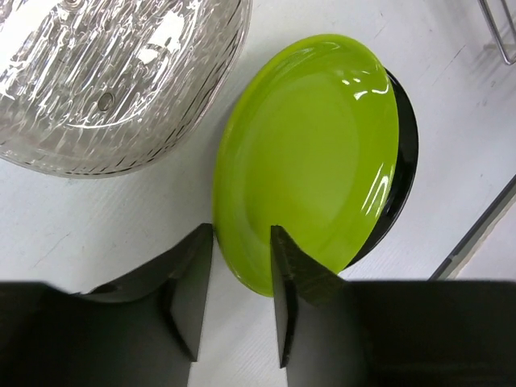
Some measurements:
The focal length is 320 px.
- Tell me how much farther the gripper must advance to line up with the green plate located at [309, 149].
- 6.4 centimeters
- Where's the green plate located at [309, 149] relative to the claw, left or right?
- right
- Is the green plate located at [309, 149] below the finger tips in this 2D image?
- no
